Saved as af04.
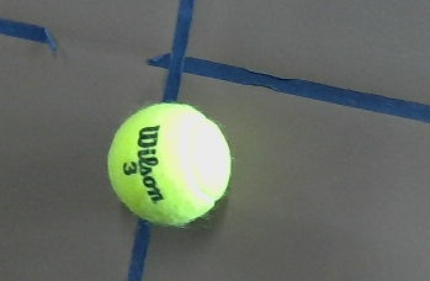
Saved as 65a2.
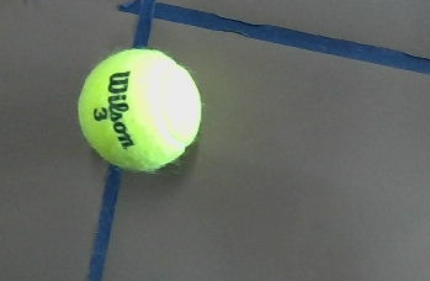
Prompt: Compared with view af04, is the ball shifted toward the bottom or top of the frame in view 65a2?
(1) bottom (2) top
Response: 2

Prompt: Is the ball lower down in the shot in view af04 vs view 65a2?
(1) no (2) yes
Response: 2

